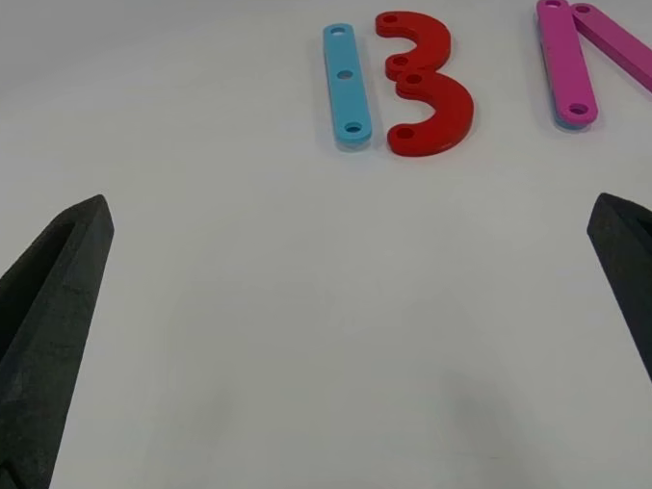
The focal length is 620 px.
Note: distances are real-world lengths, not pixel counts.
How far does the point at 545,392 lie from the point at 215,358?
12.9cm

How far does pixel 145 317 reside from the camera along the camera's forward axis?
0.273 metres

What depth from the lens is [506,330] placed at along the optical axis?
0.830 ft

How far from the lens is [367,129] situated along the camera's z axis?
0.330m

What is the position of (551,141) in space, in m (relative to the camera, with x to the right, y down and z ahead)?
(0.117, -0.054, 0.326)

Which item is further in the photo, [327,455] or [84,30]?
[84,30]

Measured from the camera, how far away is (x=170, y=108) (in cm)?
37.8

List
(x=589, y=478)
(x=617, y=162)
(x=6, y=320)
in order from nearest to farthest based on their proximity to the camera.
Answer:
(x=6, y=320) < (x=589, y=478) < (x=617, y=162)

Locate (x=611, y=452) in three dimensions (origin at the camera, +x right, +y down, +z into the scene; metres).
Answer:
(0.098, 0.072, 0.217)

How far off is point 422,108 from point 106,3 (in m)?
0.289

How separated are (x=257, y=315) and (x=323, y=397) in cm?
4.9

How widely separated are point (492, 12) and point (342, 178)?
183 millimetres

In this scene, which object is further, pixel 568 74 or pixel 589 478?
pixel 568 74

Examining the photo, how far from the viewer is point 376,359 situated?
249 millimetres

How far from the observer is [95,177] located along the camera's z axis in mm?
340

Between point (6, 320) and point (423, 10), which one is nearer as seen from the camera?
point (6, 320)

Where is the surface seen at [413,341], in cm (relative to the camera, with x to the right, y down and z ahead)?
(3.5, 3.9, 25.3)

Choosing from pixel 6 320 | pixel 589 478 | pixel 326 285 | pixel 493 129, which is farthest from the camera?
pixel 493 129

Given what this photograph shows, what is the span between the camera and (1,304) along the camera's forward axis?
0.088 meters

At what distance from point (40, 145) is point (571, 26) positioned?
1.072 feet

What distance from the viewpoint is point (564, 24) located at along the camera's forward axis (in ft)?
1.238

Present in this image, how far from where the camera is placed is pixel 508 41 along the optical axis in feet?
1.280

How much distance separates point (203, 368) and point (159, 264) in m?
0.064
